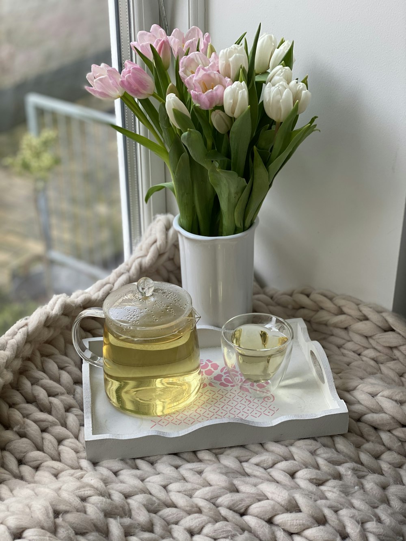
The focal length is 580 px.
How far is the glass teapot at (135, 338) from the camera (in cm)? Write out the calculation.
Opposite edges: (142, 277), (142, 415)
Physical size ≈ 16.2 cm
Apparent size = 415 - 277 = 138 px
Depth = focal length * physical size / apparent size = 580 * 16.2 / 138 = 68.1 cm
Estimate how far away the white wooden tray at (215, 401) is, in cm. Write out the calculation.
Opposite edges: (84, 401), (332, 373)
Physical size ≈ 29.4 cm
Apparent size = sqrt((332 - 84)^2 + (401 - 373)^2) = 250 px
Depth = focal length * physical size / apparent size = 580 * 29.4 / 250 = 68.2 cm
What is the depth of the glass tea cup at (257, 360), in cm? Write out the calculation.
Opposite edges: (257, 313), (257, 396)
Physical size ≈ 10.4 cm
Apparent size = 396 - 313 = 83 px
Depth = focal length * physical size / apparent size = 580 * 10.4 / 83 = 72.7 cm
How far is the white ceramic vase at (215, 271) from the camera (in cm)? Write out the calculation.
Opposite edges: (177, 215), (251, 311)
Physical size ≈ 16.7 cm
Apparent size = sqrt((251 - 177)^2 + (311 - 215)^2) = 121 px
Depth = focal length * physical size / apparent size = 580 * 16.7 / 121 = 80.0 cm
